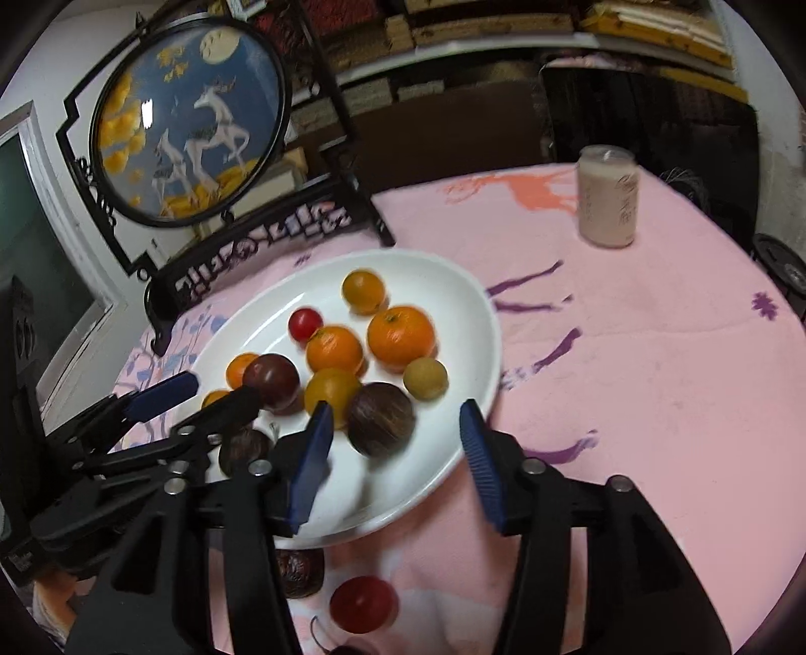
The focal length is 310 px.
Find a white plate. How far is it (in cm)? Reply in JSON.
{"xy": [359, 497], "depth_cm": 15.2}
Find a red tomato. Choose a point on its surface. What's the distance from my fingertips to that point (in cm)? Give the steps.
Where the fingertips would meet: pixel (401, 414), depth ≈ 12.9 cm
Red tomato: pixel (306, 319), depth ≈ 24.2 cm
Ahead = object depth − fingertip depth = 24.2 − 12.9 = 11.3 cm
Right of the fingertips ≈ -7.5 cm
Down from the fingertips ≈ -4.4 cm
Distance = √(ahead² + right² + down²) = √(11.3² + (-7.5)² + (-4.4)²) = 14.3 cm
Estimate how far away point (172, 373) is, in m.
0.317
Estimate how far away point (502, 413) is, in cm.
17.1
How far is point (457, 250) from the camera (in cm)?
30.8
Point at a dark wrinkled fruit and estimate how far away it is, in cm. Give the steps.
Position in the image: (379, 412)
Edge pixels: (347, 419), (415, 419)
Size in the image = 415 − 347 = 68 px
Real size ≈ 3.7 cm
Depth = focal length × real size ÷ size in the image = 310 × 3.7 ÷ 68 = 16.9 cm
